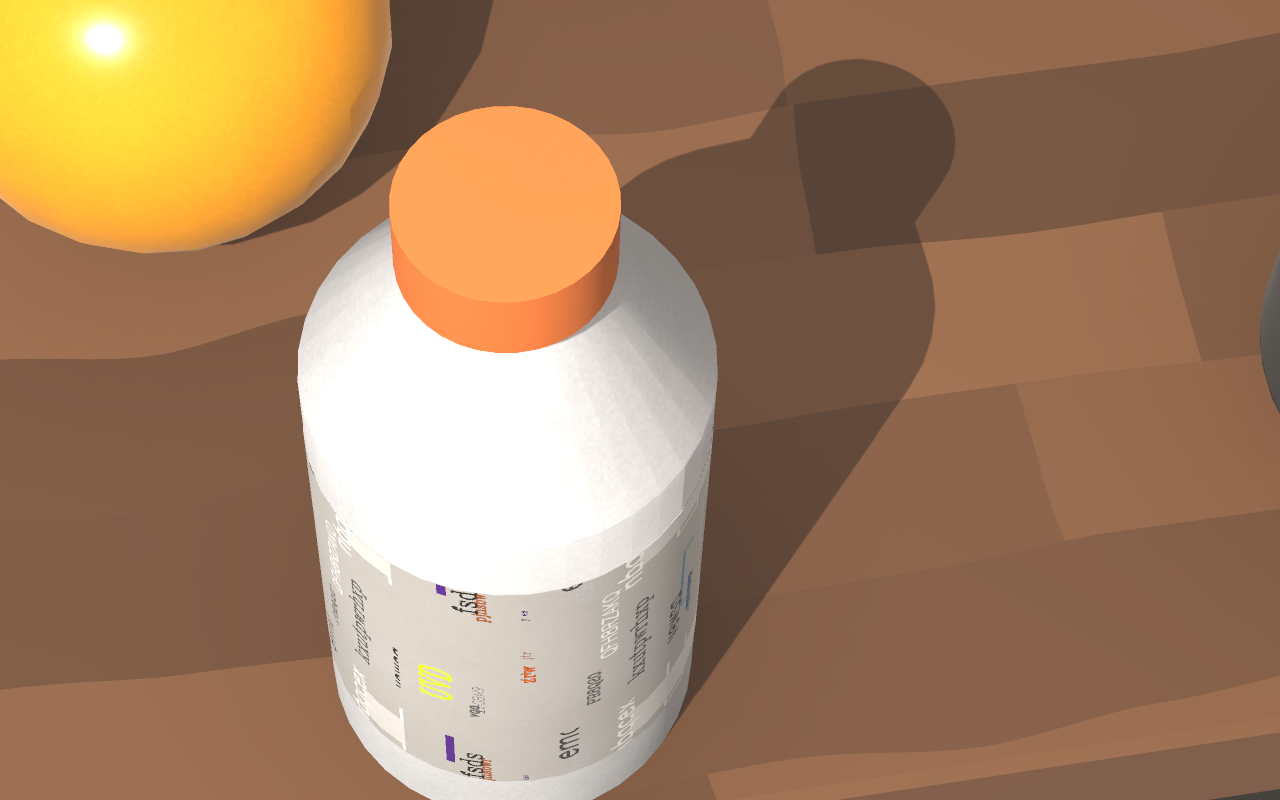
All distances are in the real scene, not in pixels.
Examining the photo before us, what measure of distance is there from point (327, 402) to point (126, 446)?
119 mm

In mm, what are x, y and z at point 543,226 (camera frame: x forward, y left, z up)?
(442, 12, 22)

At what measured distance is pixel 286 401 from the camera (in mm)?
586

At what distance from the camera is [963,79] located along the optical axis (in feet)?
2.04

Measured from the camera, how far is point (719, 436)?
585mm

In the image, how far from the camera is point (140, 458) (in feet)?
1.90

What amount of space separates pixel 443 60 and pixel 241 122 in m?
0.08

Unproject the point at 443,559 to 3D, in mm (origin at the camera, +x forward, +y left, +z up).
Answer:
(472, 27, -22)

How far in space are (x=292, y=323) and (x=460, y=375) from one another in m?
0.14

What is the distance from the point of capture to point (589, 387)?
1.502 ft

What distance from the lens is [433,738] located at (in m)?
0.53

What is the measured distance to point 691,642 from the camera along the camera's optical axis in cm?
54.5

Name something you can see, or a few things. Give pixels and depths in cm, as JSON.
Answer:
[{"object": "bottle", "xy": [509, 467], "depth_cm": 46.0}]

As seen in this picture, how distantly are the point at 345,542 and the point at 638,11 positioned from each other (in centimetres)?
17.1

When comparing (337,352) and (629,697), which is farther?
(629,697)

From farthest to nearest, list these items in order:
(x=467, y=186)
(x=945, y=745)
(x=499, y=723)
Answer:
(x=945, y=745)
(x=499, y=723)
(x=467, y=186)

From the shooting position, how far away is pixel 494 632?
489 mm

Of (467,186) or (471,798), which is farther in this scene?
(471,798)
